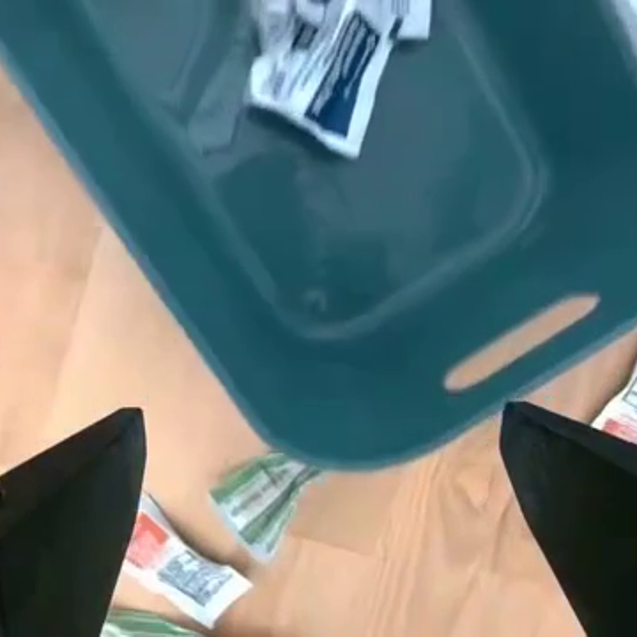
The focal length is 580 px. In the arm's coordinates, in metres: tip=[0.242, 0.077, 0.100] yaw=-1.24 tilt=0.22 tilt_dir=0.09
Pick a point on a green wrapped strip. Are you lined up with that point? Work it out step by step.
Green wrapped strip: pixel (260, 496)
Going straight down, the gripper lands at: (281, 341)
Gap right in the image ≈ -0.007 m
Gap up in the image ≈ -0.063 m
Image right, in the arm's axes = (cos(yaw), sin(yaw)) = (cos(-1.24), sin(-1.24)) = (0.325, -0.946)
Image up, in the arm's axes = (-sin(yaw), cos(yaw)) = (0.946, 0.325)
Move = gap right × image right + gap up × image up = -0.007 × (0.325, -0.946) + (-0.063) × (0.946, 0.325) = (-0.062, -0.014) m
New position = tip + move = (0.242, 0.077) + (-0.062, -0.014) = (0.180, 0.063) m
Length of the move = √((-0.062)² + (-0.014)²) = 0.064 m
Lined up (within 0.02 m)? 0.064 ≥ 0.02, so no
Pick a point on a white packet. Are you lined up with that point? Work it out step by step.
White packet: pixel (177, 570)
Going straight down, the gripper lands at: (281, 341)
Gap right in the image ≈ -0.041 m
Gap up in the image ≈ -0.095 m
Image right, in the arm's axes = (cos(yaw), sin(yaw)) = (cos(-1.24), sin(-1.24)) = (0.325, -0.946)
Image up, in the arm's axes = (-sin(yaw), cos(yaw)) = (0.946, 0.325)
Move = gap right × image right + gap up × image up = -0.041 × (0.325, -0.946) + (-0.095) × (0.946, 0.325) = (-0.103, 0.008) m
New position = tip + move = (0.242, 0.077) + (-0.103, 0.008) = (0.139, 0.085) m
Length of the move = √((-0.103)² + 0.008²) = 0.103 m
Lined up (within 0.02 m)? 0.103 ≥ 0.02, so no
